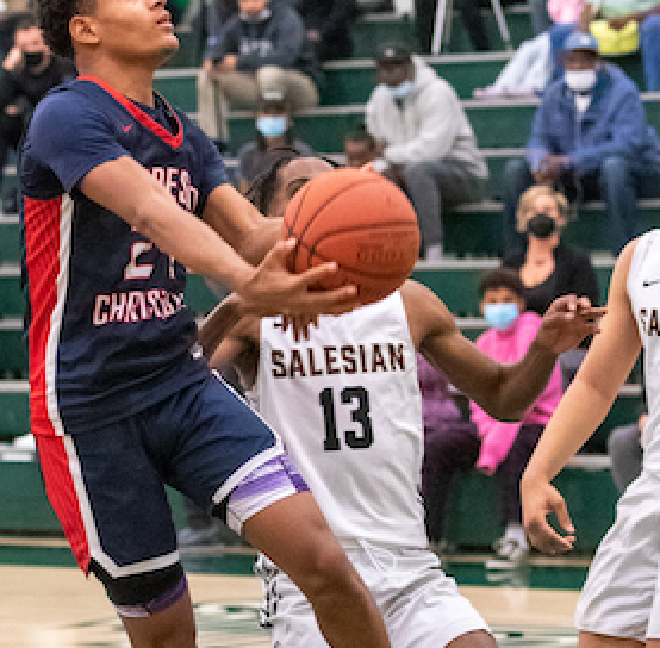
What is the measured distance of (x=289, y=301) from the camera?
366 cm

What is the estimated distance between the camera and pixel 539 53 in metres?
15.3

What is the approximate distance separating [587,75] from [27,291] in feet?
33.2

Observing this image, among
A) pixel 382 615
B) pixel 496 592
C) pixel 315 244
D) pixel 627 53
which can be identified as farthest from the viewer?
pixel 627 53

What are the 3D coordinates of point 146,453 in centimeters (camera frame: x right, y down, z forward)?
(-33, 24, 413)

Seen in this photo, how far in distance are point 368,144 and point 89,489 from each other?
30.6 ft

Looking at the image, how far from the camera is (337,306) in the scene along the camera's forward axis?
12.1ft

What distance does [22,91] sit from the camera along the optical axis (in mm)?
16111

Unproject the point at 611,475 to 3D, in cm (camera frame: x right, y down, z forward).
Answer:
(148, 80, 1213)

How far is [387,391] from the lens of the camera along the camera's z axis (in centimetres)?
466

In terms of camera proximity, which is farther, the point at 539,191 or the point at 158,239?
the point at 539,191

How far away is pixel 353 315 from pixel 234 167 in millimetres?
10126

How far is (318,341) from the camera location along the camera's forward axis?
4645mm

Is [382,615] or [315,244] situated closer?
[315,244]

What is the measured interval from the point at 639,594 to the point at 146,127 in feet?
5.11

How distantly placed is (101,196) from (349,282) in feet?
1.50

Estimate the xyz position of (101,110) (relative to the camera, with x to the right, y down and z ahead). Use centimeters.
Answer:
(-40, -38, 405)

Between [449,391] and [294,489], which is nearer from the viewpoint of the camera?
[294,489]

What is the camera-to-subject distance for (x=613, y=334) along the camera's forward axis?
16.4 ft

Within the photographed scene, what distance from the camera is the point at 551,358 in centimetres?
470

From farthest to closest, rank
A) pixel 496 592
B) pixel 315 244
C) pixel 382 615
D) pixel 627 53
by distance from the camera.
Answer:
1. pixel 627 53
2. pixel 496 592
3. pixel 382 615
4. pixel 315 244

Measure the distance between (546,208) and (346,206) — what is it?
29.9ft

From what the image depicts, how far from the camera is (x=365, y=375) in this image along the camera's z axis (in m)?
4.64
